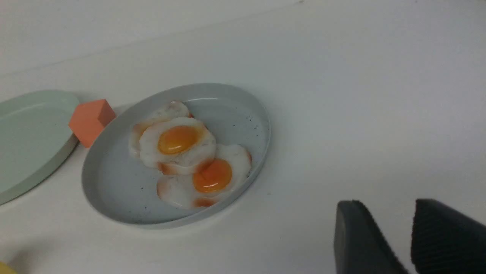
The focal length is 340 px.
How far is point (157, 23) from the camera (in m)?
0.548
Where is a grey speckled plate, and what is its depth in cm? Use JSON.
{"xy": [119, 180], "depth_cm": 33.9}
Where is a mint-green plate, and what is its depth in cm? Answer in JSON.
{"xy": [38, 139], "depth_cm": 41.7}
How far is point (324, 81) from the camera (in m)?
0.389
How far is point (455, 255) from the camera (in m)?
0.095
